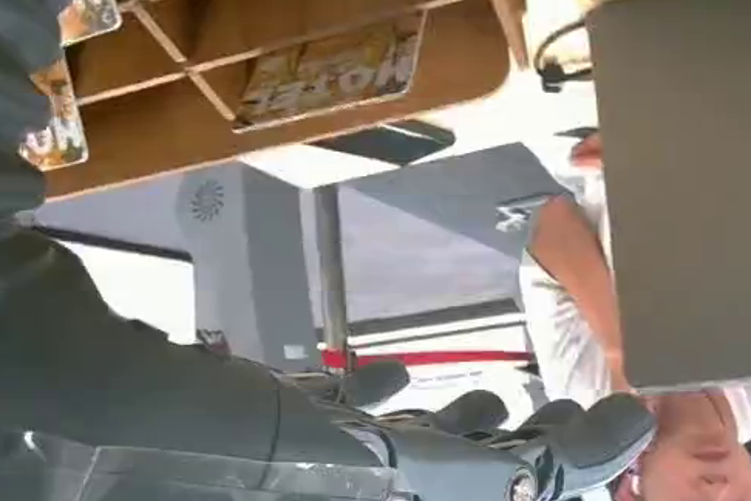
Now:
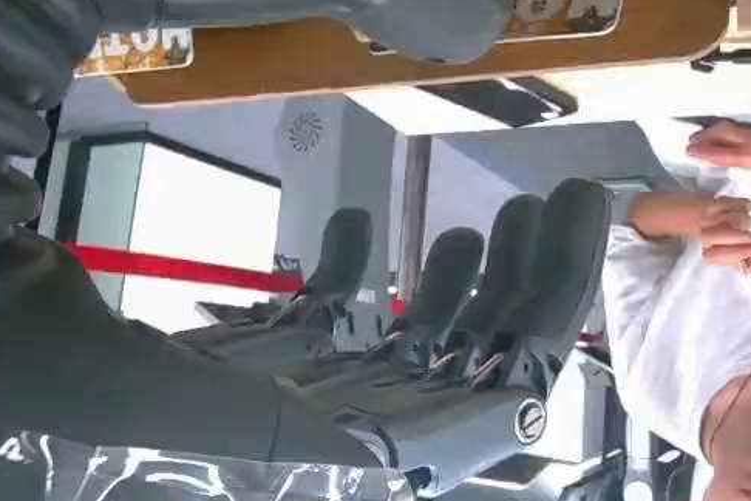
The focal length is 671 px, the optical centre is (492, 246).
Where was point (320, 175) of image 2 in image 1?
[229, 243]
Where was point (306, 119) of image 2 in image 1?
[207, 189]
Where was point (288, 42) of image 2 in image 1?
[169, 127]
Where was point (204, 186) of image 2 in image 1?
[110, 273]
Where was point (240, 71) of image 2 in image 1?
[131, 158]
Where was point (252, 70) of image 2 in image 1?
[142, 155]
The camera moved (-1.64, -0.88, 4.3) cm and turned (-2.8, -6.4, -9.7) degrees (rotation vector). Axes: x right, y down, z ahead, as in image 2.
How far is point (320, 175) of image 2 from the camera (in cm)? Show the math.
Match in image 1: (229, 243)
Lens distortion: small
With the camera's turn undone = (229, 243) rotated by (2.8, 6.4, 9.7) degrees = (318, 174)
Parallax in x = 318 - 320 = -2 px, too small to triangulate
Estimated depth: about 146.1 cm
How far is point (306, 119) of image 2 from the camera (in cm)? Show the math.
Match in image 1: (207, 189)
Lens distortion: small
With the camera's turn undone = (207, 189) rotated by (2.8, 6.4, 9.7) degrees = (306, 119)
Parallax in x = 306 - 306 = 0 px, too small to triangulate
Estimated depth: about 149.3 cm
